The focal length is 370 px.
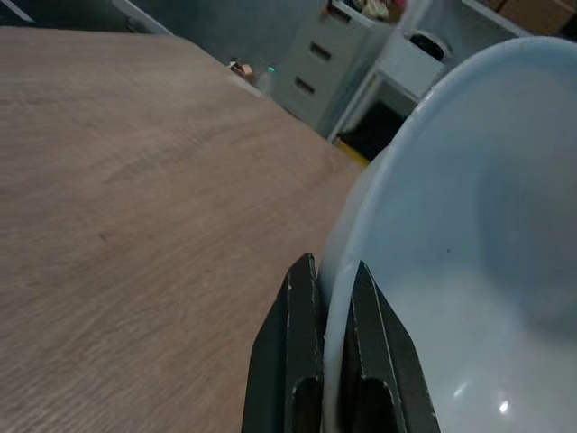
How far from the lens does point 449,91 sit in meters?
0.07

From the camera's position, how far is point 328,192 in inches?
15.40

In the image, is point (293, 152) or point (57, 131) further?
point (293, 152)

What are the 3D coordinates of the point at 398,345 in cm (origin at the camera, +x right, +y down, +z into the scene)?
(2.0, 2.5, 7.0)

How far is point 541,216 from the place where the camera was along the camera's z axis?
13.4cm

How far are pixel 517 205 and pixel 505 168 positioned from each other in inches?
0.69

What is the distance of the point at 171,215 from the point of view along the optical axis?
27.1 cm

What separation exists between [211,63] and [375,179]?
0.51 metres

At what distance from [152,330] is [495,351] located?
16.5 centimetres

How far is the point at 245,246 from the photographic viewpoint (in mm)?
278

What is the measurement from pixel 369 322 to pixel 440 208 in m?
0.06

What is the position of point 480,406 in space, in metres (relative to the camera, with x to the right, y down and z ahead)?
(0.066, 0.068, 0.129)

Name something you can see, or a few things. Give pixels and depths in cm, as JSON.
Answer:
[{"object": "bowl", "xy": [470, 225], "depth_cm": 12.8}]

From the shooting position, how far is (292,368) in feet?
0.21

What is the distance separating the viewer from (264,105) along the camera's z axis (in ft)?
1.60

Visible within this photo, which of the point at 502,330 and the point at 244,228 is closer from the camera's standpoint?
the point at 502,330

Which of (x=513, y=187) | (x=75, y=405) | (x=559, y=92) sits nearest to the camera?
(x=559, y=92)

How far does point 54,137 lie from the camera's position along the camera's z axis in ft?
0.91
